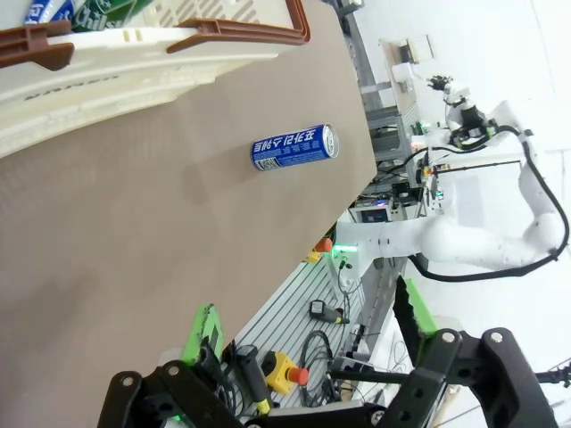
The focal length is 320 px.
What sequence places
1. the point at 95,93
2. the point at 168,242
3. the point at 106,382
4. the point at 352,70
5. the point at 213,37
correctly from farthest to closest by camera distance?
the point at 352,70
the point at 168,242
the point at 106,382
the point at 95,93
the point at 213,37

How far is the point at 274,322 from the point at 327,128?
1.644ft

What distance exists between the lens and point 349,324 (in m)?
1.120

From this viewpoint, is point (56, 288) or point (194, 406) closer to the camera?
point (194, 406)

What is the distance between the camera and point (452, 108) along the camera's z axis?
0.849 metres

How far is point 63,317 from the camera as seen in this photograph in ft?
0.819

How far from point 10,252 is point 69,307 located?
79 millimetres

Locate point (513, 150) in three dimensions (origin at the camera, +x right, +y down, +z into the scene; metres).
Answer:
(2.368, -0.722, 2.750)

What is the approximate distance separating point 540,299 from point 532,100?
215.3cm

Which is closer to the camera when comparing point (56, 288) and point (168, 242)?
point (56, 288)

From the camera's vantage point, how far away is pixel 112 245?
12.01 inches

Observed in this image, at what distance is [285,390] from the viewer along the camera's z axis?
670mm

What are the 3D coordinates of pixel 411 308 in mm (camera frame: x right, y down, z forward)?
(49, 35, 117)

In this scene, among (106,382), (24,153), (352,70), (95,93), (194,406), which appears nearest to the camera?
(194,406)

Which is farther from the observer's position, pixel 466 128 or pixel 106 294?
pixel 466 128

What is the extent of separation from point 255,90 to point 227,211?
227 millimetres

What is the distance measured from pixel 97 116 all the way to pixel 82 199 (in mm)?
84

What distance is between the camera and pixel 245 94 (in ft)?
1.662

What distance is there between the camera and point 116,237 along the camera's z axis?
1.017ft

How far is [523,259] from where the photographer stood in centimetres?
73.7

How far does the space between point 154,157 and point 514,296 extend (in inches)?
137.12

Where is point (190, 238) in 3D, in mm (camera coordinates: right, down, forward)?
(-122, 24, 399)

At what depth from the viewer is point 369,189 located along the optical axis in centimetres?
281.5
